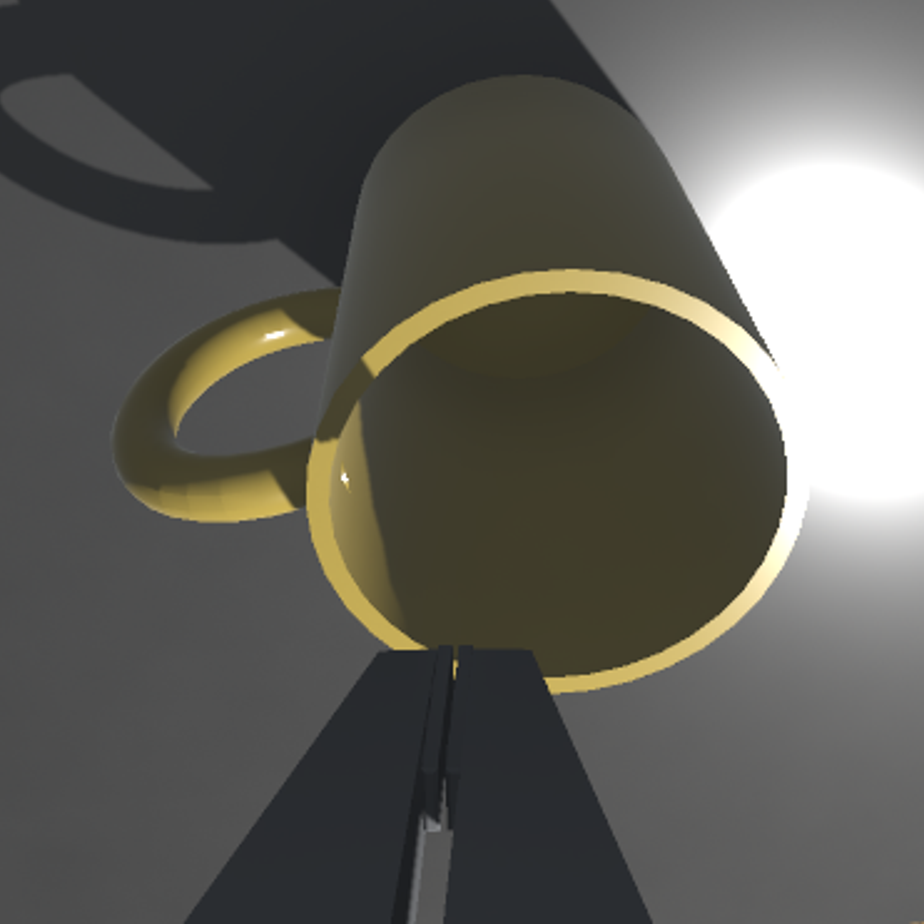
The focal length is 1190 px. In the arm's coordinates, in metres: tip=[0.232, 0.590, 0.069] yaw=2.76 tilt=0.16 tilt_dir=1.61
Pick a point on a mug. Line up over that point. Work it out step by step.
Mug: at (511, 414)
Where the gripper would land: (451, 266)
Gap right in the picture: about 0.011 m
Gap up in the picture: about -0.027 m
Picture right, in the arm's axes = (cos(yaw), sin(yaw)) = (cos(2.76), sin(2.76)) = (-0.928, 0.372)
Picture up, in the arm's axes = (-sin(yaw), cos(yaw)) = (-0.372, -0.928)
Move = gap right * picture right + gap up * picture up = 0.011 * (-0.928, 0.372) + (-0.027) * (-0.372, -0.928) = (0.000, 0.029) m
Target = tip + move = (0.232, 0.590) + (0.000, 0.029) = (0.232, 0.619) m
Length of the move = sqrt(0.000^2 + 0.029^2) = 0.029 m
Lined up already (within 0.02 m)? 0.029 >= 0.02, so no
